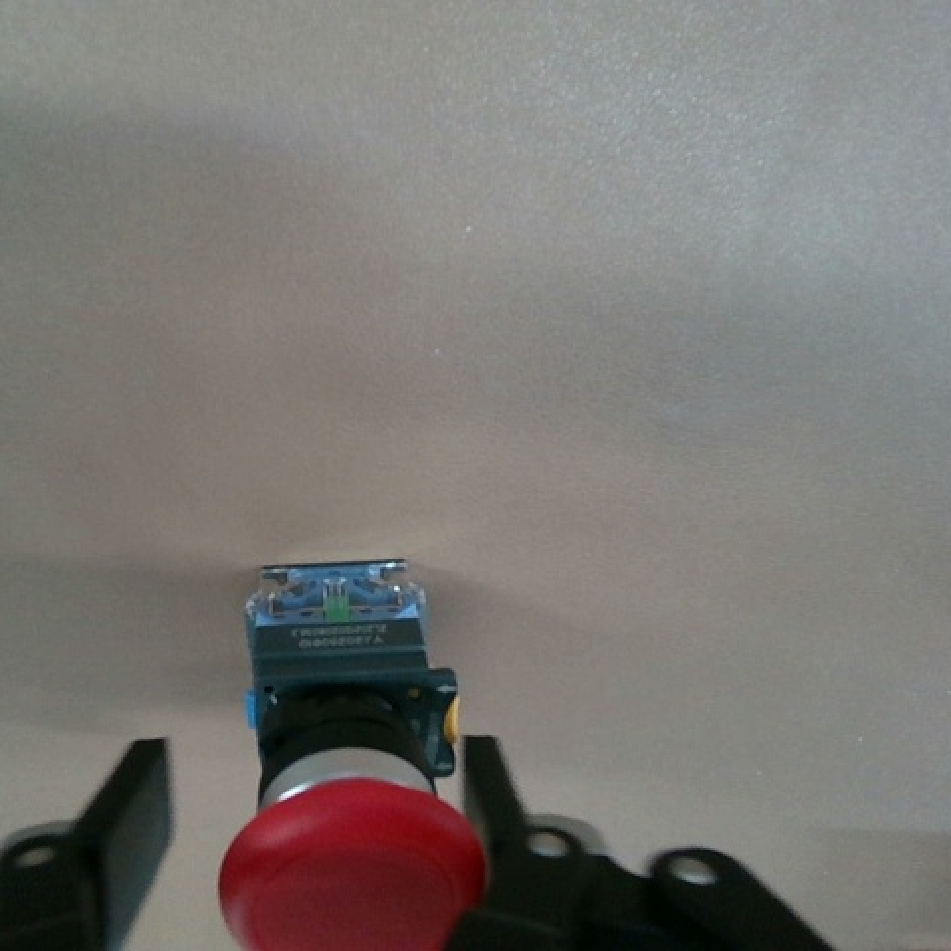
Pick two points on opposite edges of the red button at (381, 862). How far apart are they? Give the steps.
Real span ≈ 3.8 cm
Edges: (222, 862), (486, 862)
Span in the image = 486 - 222 = 264 px
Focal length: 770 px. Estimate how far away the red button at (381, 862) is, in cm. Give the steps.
Distance = focal length * real span / span in the image = 770 * 3.8 / 264 = 11.1 cm
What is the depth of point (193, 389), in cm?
15.3
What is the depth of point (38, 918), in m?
0.092
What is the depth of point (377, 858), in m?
0.106
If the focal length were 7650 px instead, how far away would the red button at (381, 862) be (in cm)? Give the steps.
Distance = focal length * real span / span in the image = 7650 * 3.8 / 264 = 110.1 cm
